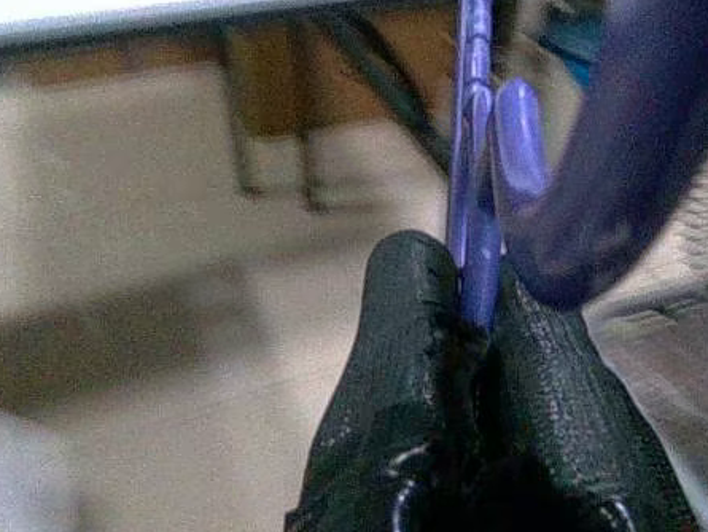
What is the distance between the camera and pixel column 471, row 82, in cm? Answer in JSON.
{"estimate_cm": 10.8}
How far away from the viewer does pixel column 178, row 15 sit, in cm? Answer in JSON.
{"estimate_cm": 43.6}
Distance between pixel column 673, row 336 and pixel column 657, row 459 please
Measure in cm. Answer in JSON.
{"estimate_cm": 55.9}
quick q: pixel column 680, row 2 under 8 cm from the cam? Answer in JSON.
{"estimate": true}
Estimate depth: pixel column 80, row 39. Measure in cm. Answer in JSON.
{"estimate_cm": 41.6}
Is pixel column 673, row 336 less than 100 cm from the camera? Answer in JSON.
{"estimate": true}
